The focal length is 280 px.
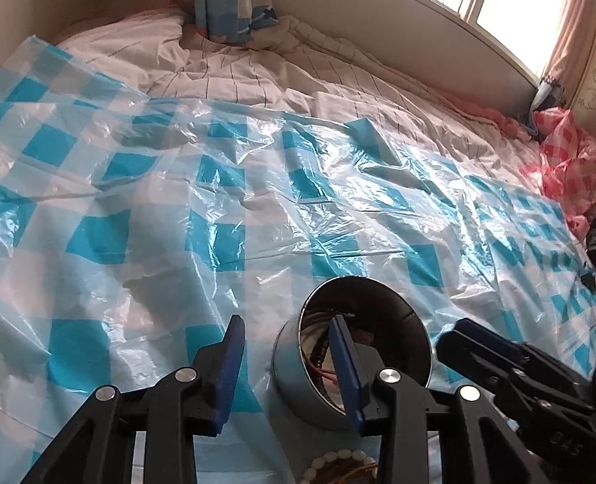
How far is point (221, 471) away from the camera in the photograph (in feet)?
0.365

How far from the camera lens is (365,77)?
0.696 m

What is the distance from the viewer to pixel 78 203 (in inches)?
8.04

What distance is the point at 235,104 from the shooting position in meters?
0.412

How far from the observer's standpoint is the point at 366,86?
0.675 m

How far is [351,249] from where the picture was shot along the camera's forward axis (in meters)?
0.264

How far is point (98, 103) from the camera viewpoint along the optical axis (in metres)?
0.283

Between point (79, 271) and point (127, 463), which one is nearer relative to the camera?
point (127, 463)

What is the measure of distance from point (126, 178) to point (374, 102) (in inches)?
22.52

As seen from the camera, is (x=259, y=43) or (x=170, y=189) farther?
(x=259, y=43)

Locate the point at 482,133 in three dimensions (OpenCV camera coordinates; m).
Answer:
(0.718, -0.426, 0.833)

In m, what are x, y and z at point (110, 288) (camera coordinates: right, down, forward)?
(-0.137, 0.033, 0.166)

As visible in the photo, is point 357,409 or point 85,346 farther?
point 85,346

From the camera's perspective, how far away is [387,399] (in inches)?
2.67

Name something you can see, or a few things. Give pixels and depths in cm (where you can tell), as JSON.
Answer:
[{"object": "rumpled striped bed cover", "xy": [250, 74], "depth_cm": 53.2}, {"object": "round metal tin", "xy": [300, 387], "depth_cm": 13.5}, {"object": "blue-and-white checked plastic sheet", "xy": [196, 213], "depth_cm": 22.8}, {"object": "pink checked plastic bag", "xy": [568, 163]}]

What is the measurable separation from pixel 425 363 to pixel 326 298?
0.275 feet

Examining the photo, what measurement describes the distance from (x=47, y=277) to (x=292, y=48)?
89.6 centimetres

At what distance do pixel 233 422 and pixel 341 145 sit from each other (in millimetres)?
402
